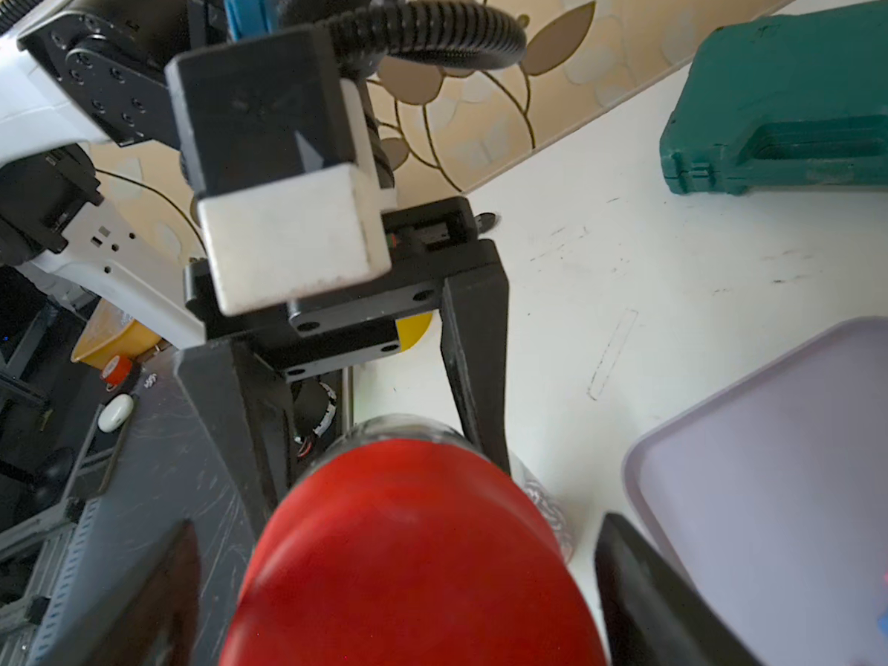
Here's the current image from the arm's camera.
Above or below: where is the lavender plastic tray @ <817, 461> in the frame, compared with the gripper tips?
In the frame, the lavender plastic tray @ <817, 461> is above the gripper tips.
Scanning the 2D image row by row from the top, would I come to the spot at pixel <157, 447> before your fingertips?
Yes.
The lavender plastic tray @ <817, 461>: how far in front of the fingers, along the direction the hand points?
About 0.174 m along the axis.
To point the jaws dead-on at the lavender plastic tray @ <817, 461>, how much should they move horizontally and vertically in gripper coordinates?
The gripper should go 0.275 m right and 0.161 m down.
